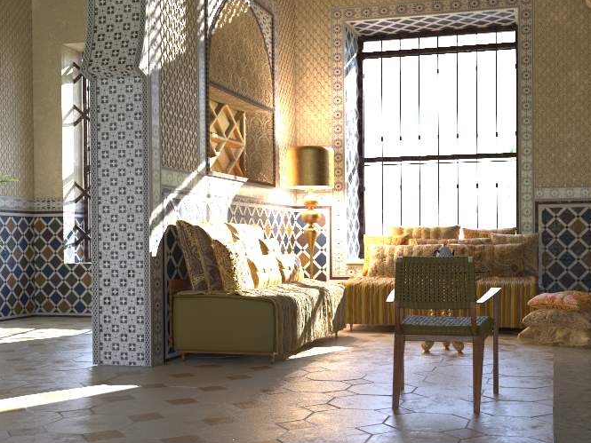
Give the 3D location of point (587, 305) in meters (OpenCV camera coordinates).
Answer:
(3.64, 1.05, 9.57)

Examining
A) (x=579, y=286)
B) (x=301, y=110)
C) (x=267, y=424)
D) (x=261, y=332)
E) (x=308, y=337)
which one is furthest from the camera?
(x=301, y=110)

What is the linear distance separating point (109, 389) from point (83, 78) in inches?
371

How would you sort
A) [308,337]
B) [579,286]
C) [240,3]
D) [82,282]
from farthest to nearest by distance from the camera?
[82,282]
[579,286]
[240,3]
[308,337]

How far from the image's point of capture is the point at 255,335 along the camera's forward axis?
851 centimetres

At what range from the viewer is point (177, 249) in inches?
361

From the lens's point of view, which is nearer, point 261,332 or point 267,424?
point 267,424

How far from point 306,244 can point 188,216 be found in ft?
13.3

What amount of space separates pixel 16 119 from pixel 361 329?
739 centimetres

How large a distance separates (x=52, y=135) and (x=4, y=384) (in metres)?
8.05

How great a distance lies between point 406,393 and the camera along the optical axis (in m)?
6.74

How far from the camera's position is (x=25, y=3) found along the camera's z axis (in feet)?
48.7

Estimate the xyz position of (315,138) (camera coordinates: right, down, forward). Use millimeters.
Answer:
(332, -1376, 13213)

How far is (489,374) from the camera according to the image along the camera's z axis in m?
7.64

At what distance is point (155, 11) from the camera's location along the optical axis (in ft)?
28.9

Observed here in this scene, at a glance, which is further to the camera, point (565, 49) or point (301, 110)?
point (301, 110)

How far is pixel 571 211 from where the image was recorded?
38.9 ft

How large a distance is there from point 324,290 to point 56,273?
6595mm

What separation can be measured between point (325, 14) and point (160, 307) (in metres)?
6.56

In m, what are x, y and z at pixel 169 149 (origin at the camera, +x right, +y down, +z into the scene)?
(-1.41, -0.81, 9.04)

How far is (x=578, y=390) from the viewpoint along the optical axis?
673 cm

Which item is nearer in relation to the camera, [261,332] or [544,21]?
[261,332]

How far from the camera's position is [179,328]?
880cm
